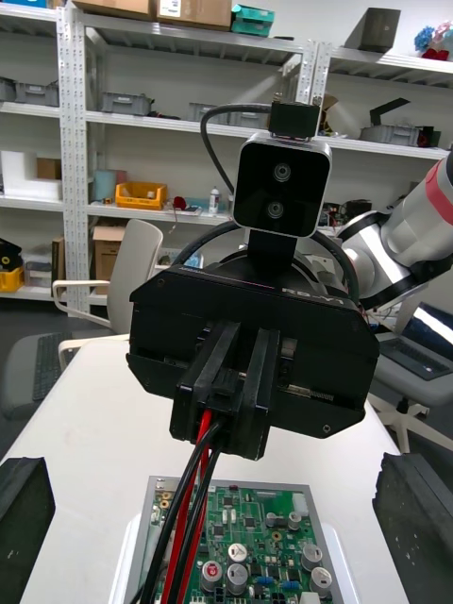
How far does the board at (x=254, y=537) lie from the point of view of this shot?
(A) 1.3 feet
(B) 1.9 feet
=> A
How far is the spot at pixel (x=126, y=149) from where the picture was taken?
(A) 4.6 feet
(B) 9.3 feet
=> B
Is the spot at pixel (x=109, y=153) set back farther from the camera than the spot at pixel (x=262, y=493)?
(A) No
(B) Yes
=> B
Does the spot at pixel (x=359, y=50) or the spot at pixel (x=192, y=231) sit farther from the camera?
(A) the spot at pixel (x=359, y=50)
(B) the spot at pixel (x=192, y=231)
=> B
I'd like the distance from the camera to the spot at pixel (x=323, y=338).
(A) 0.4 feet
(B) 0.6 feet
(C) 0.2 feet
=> B
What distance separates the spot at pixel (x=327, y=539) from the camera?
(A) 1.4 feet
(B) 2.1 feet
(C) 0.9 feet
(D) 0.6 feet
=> A
